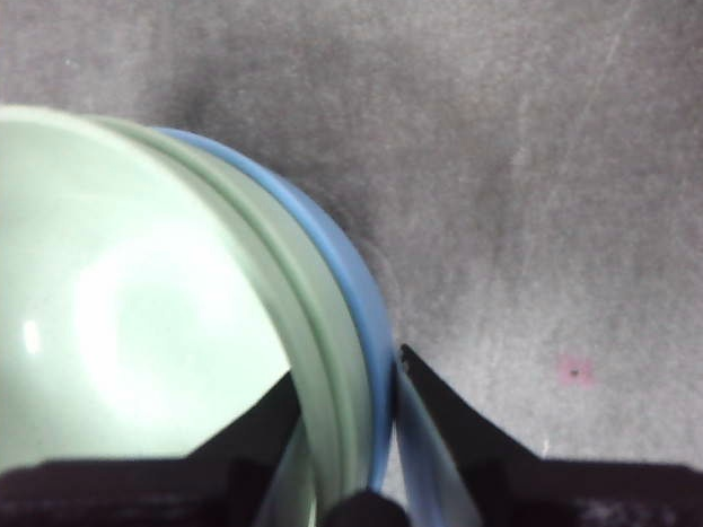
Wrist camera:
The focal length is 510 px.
> Less than 60 millimetres between the lens and point (690, 23)?
a) Yes
b) No
b) No
> Compute the depth of point (482, 367) in camera coordinates.
a) 238 millimetres
b) 168 millimetres
c) 118 millimetres
d) 338 millimetres
b) 168 millimetres
> Give the depth of point (344, 103) relative to the camera.
a) 176 millimetres
b) 471 millimetres
c) 288 millimetres
a) 176 millimetres
> How far apart are point (688, 380) and point (344, 103) in real space, point to point?
a) 139 millimetres
b) 87 millimetres
c) 223 millimetres
d) 358 millimetres
a) 139 millimetres
> Distance of point (688, 380) from the lens?
a) 150 millimetres
b) 71 millimetres
a) 150 millimetres
> how far point (398, 374) from point (482, 367)
a) 232 millimetres
b) 29 millimetres
c) 116 millimetres
d) 58 millimetres
d) 58 millimetres
> If I'm looking through this camera, how far away is point (211, 192)?
a) 33 millimetres
b) 69 millimetres
c) 48 millimetres
d) 99 millimetres
d) 99 millimetres
